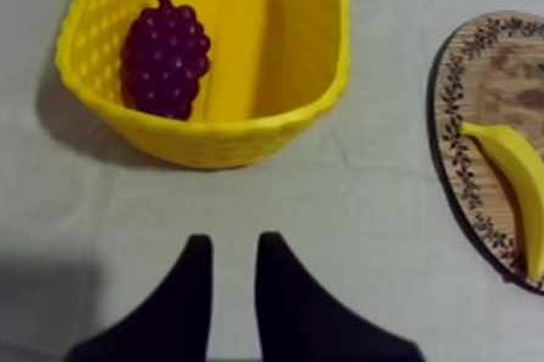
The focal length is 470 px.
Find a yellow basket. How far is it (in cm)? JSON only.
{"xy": [217, 139], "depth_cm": 29.1}
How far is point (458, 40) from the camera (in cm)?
43.4
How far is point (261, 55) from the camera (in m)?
0.429
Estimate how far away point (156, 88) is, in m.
0.367
